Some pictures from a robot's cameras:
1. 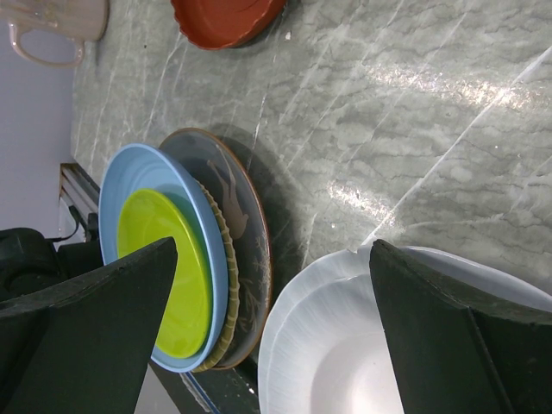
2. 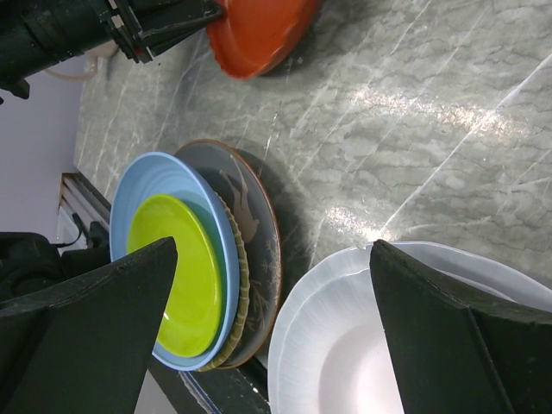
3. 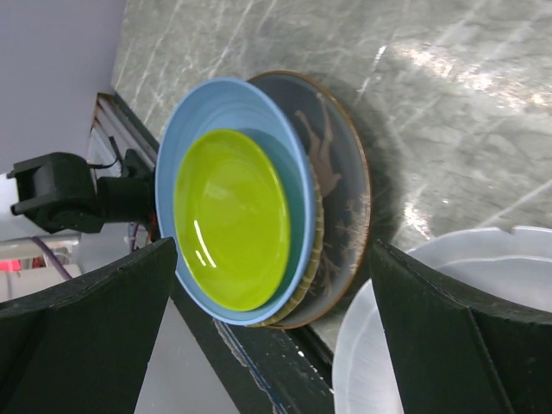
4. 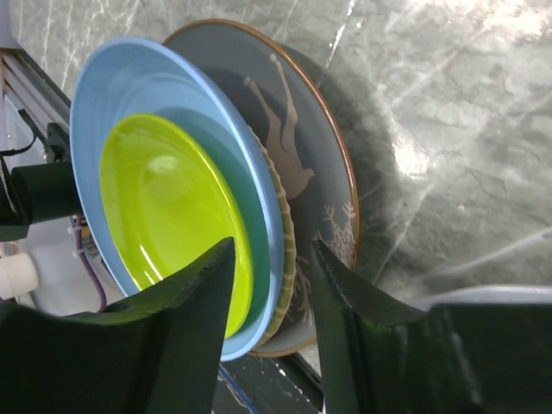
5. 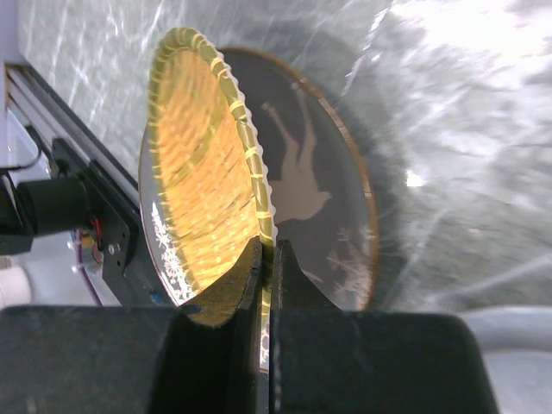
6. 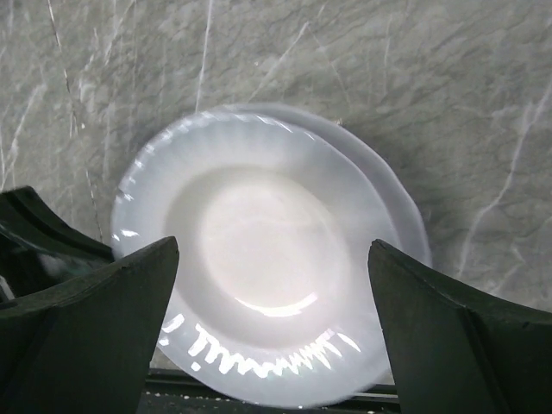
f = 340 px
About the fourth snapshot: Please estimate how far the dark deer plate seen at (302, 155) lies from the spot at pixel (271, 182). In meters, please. 0.034m
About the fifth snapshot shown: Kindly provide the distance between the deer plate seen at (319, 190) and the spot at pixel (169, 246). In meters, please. 0.157m
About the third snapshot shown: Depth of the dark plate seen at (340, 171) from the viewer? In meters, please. 0.242m
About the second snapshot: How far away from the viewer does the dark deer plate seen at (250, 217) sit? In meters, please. 0.291m
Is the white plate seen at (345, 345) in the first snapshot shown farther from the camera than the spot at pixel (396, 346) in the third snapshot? yep
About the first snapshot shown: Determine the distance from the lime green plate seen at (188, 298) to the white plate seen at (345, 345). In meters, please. 0.154m
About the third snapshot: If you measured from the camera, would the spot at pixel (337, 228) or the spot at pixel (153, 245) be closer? the spot at pixel (153, 245)
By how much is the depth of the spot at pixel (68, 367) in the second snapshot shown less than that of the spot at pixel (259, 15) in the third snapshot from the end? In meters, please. 0.117m
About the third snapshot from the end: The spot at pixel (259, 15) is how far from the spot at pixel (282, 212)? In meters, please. 0.116m
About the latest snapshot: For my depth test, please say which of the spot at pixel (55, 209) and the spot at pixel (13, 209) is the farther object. the spot at pixel (55, 209)
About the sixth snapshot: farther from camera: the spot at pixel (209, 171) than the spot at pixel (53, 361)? yep
